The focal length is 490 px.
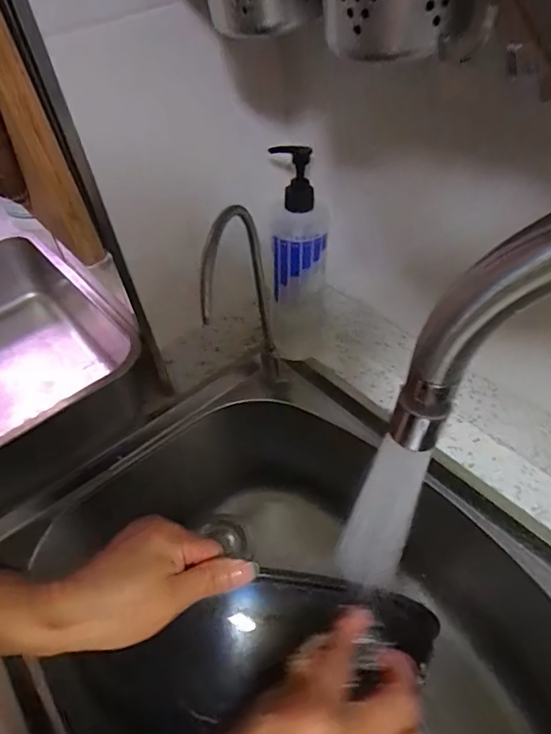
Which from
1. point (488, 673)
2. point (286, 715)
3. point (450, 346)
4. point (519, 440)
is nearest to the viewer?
point (450, 346)

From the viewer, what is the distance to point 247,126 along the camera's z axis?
47.0 cm

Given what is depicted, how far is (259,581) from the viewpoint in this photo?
319mm

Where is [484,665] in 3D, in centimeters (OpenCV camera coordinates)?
(22.7, 32.4, 53.6)

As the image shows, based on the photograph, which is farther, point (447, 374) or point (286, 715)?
point (286, 715)

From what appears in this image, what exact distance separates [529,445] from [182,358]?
15.06 inches

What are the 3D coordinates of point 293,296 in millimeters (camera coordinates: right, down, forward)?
(20, -78, 545)

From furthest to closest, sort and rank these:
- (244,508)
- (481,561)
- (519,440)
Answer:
(244,508) > (481,561) > (519,440)

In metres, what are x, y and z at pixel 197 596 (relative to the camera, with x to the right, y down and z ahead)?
(-0.048, 0.141, 0.302)

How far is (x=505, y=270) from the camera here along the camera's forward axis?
169 millimetres

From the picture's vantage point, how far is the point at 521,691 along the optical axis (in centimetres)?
50.6

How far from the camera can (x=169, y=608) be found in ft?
0.951

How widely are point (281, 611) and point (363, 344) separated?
0.363 meters

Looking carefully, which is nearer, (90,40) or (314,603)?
(314,603)

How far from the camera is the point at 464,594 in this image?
0.580 metres

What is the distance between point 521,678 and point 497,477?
0.733 feet

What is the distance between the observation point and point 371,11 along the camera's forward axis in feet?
0.810

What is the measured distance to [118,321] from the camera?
0.535m

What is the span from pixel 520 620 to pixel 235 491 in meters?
0.364

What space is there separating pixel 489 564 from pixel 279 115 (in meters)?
0.545

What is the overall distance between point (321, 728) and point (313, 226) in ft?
1.397

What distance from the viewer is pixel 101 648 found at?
0.281 metres

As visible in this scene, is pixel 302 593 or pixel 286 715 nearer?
pixel 286 715
